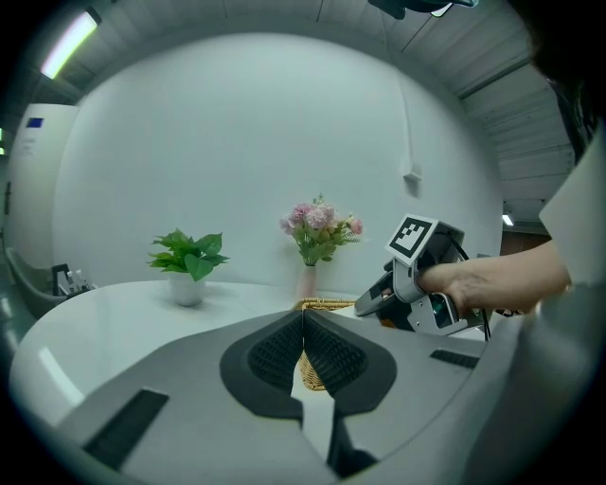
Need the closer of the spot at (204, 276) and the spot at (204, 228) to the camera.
the spot at (204, 276)

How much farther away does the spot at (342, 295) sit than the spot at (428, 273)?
432 millimeters

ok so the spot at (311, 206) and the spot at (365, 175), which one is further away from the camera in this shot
the spot at (365, 175)

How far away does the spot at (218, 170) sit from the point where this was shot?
466 millimeters

